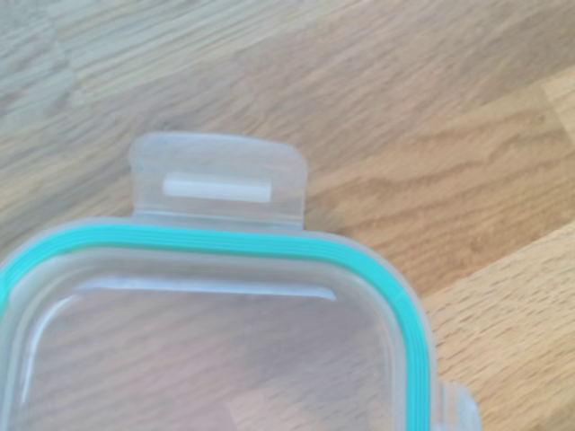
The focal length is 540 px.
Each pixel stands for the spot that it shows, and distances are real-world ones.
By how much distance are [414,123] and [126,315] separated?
0.387 feet

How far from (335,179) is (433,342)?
63 millimetres

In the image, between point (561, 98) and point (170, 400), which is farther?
point (561, 98)

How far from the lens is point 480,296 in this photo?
18.4 cm

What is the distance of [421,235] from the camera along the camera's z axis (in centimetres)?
18.5

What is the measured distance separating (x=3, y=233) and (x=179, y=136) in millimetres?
60

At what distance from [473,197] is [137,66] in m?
0.123

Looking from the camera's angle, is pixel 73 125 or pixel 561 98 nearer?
pixel 73 125

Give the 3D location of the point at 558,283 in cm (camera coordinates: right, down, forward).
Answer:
(9.2, 2.3, 19.1)

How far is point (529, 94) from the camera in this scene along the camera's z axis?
8.07 inches

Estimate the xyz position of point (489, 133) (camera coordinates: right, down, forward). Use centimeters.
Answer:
(7.1, -3.1, 19.8)

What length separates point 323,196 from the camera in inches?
7.15

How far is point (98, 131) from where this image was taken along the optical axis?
173 millimetres

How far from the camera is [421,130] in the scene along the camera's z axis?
0.635 ft

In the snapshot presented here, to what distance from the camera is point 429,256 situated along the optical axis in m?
0.184

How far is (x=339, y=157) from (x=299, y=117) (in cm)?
2.0

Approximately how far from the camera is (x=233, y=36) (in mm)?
188

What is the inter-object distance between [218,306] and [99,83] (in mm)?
82

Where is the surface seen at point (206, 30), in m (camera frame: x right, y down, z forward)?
(-0.031, -0.065, 0.186)

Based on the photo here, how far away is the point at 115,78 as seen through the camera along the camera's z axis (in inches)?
6.97
